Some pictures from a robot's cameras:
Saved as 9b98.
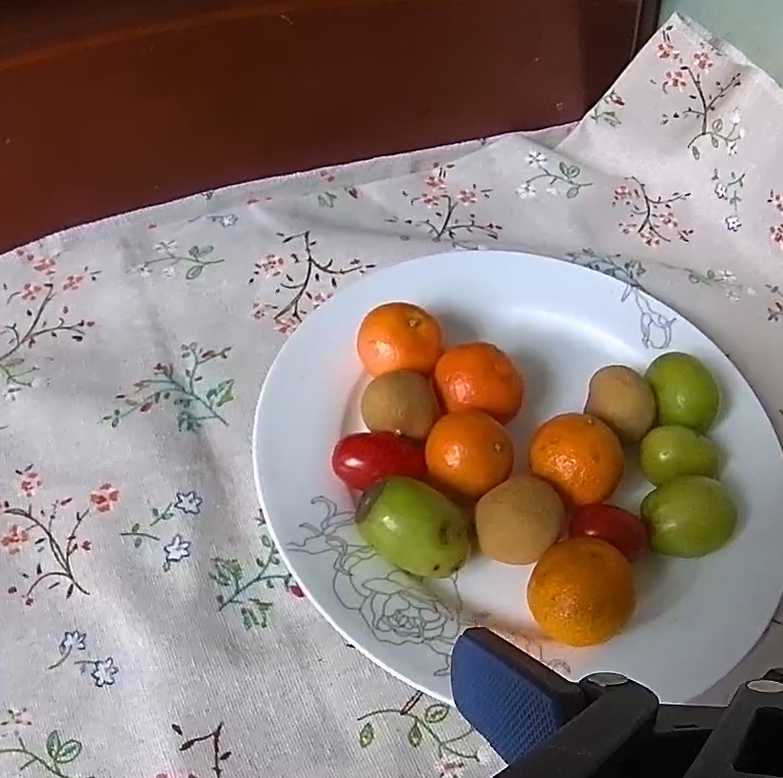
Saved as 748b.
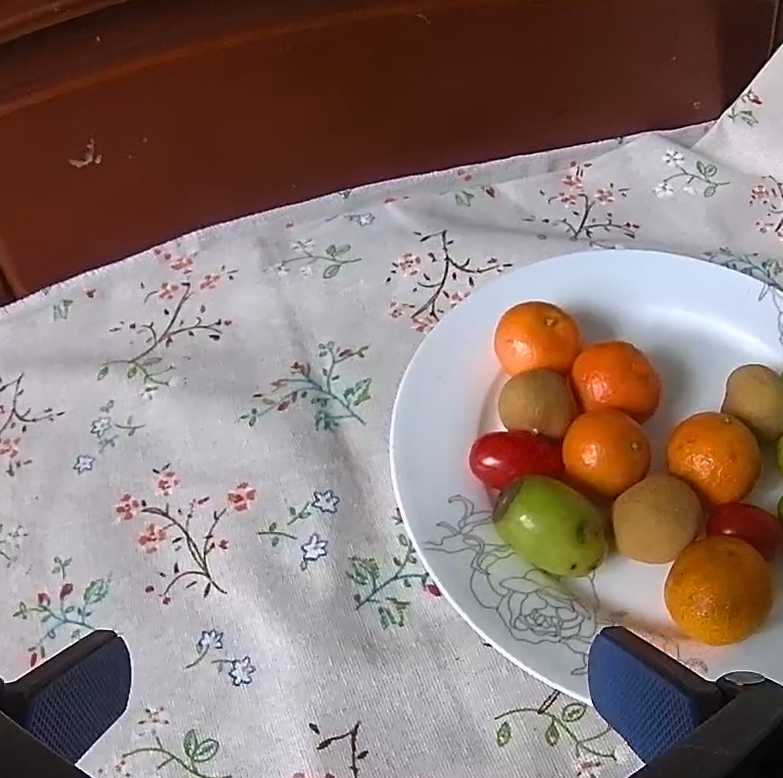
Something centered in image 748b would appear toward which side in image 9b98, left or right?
left
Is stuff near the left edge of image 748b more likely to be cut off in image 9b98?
yes
